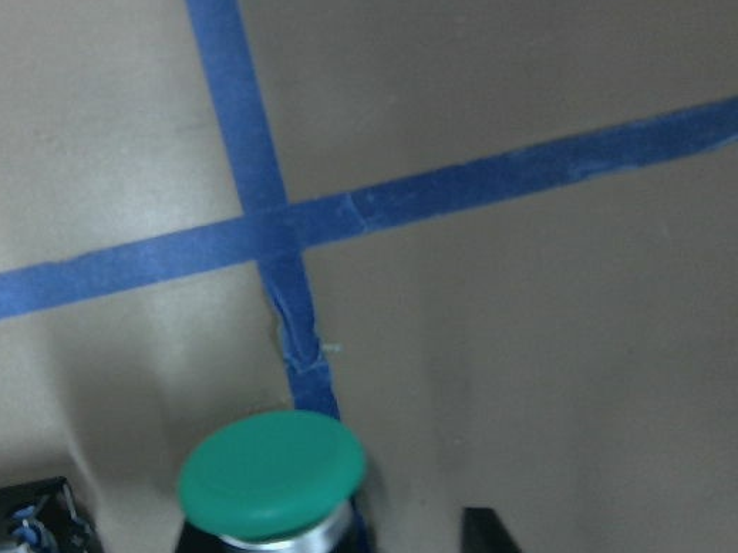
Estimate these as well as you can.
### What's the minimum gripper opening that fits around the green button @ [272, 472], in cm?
Around 3.6 centimeters, I'd say.

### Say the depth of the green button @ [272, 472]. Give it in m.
0.124 meters.

